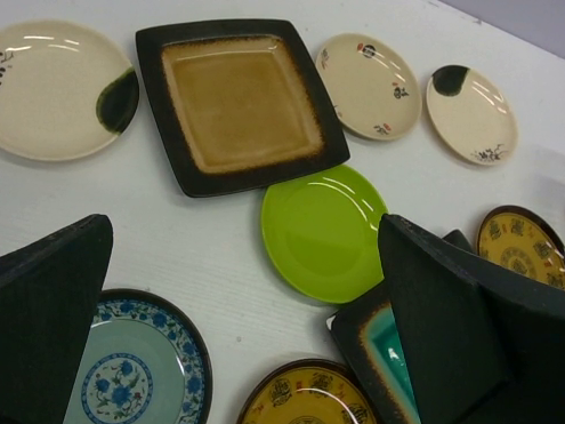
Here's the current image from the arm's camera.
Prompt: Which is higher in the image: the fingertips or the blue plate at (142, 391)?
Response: the fingertips

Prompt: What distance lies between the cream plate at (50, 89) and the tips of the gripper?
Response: 34.1 cm

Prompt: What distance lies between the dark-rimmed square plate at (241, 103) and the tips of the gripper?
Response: 34.4 cm

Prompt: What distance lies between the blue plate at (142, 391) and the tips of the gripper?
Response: 26.9 cm

